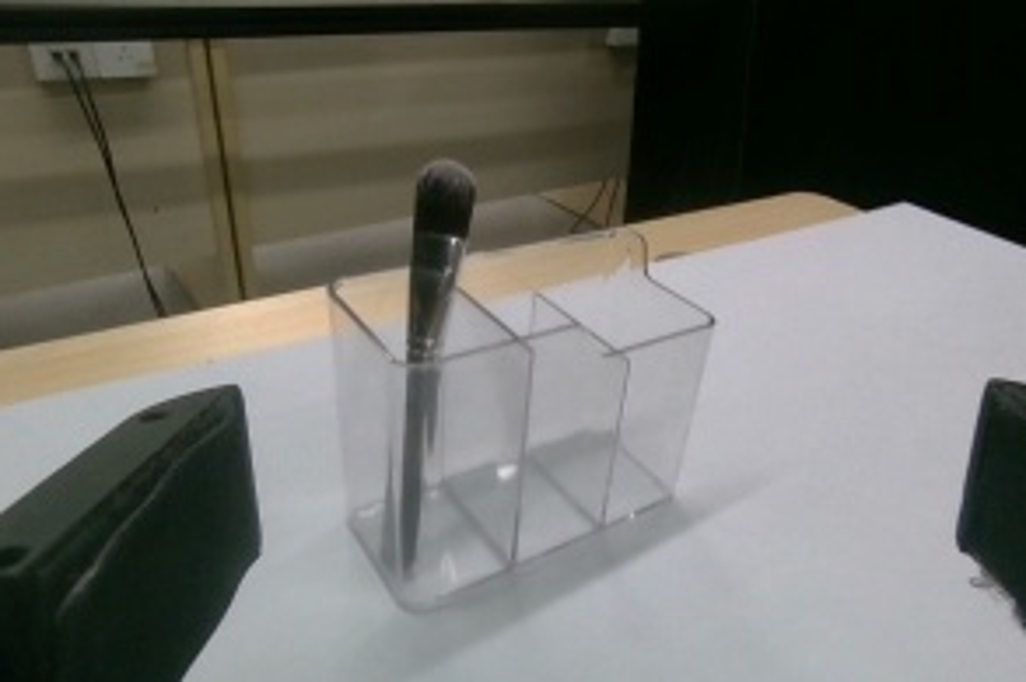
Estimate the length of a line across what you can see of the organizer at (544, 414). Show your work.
Actual size ~ 11.0 cm
Edges: (499, 254), (554, 546)
Size in pixels = sqrt((554 - 499)**2 + (546 - 254)**2) = 297 px
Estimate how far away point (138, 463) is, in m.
0.072
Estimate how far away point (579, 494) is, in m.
0.278
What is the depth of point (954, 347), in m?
0.457
